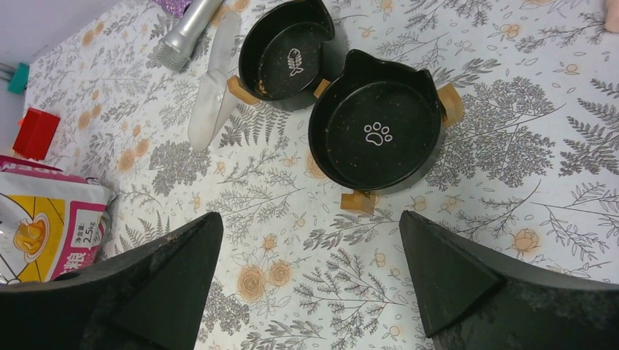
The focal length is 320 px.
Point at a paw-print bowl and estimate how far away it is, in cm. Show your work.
Position in the image: (377, 135)
Edges: (314, 107), (441, 144)
Apparent span = √((441 − 314)² + (144 − 107)²) = 132 px
Actual span ≈ 13.2 cm
Distance = focal length × actual span ÷ apparent span = 320 × 13.2 ÷ 132 = 32.0 cm
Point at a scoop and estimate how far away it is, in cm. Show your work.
Position in the image: (215, 101)
Edges: (202, 150), (240, 19)
Apparent span = √((240 − 202)² + (150 − 19)²) = 136 px
Actual span ≈ 21.1 cm
Distance = focal length × actual span ÷ apparent span = 320 × 21.1 ÷ 136 = 49.6 cm
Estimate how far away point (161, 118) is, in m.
0.517
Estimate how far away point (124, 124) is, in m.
0.560
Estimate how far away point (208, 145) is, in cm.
45.9
